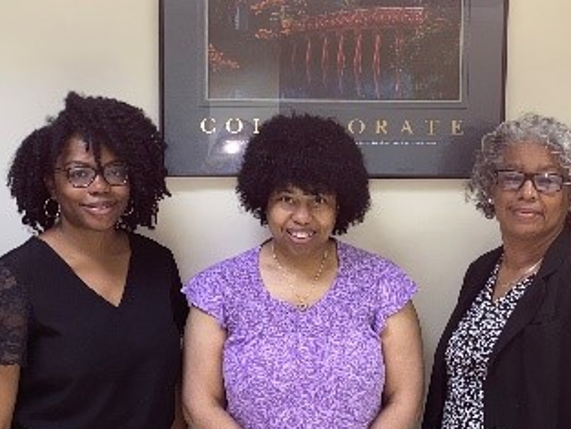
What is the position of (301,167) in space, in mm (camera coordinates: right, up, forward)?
(35, 102, 1825)

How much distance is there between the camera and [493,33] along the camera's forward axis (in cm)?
220

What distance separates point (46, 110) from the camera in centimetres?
216

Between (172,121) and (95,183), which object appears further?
(172,121)

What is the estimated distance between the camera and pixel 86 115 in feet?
6.05

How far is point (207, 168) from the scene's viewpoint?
218cm

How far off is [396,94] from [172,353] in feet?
2.90

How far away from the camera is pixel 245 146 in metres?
2.12

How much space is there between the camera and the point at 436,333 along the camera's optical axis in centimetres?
228

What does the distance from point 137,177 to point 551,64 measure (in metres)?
1.13

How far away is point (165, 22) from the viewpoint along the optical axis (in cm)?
213

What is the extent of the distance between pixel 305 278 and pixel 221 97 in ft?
1.87

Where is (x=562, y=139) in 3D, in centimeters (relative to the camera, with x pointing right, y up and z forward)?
(59, 16, 181)

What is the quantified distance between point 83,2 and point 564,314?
4.49 feet

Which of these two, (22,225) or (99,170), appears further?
(22,225)

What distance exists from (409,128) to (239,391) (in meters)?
0.84

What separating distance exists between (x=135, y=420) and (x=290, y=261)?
0.48 m

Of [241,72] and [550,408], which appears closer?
[550,408]

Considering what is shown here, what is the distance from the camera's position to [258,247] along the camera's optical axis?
2.03 meters

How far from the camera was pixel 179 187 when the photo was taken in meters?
2.19

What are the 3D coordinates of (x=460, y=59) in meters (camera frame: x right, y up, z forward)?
(0.45, 0.40, 2.20)
